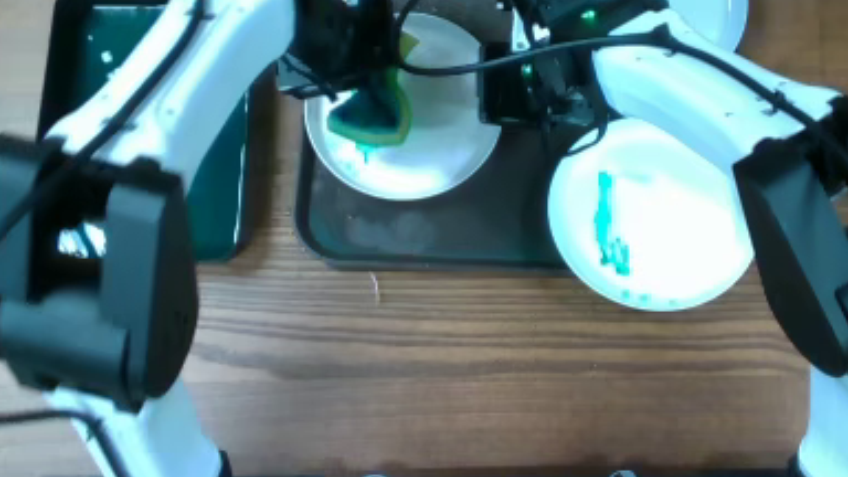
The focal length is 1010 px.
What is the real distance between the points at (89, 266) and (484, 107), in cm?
39.9
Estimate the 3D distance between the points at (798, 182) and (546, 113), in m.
0.365
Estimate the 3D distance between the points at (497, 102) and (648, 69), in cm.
23.7
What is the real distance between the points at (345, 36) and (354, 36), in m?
0.015
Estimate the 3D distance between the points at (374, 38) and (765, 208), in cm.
38.3
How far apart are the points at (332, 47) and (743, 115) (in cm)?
32.5
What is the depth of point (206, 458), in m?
0.672
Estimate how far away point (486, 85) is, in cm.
83.2
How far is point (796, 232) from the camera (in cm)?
48.5
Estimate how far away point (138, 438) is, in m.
0.553
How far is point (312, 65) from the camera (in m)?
0.760
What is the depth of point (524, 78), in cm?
81.6
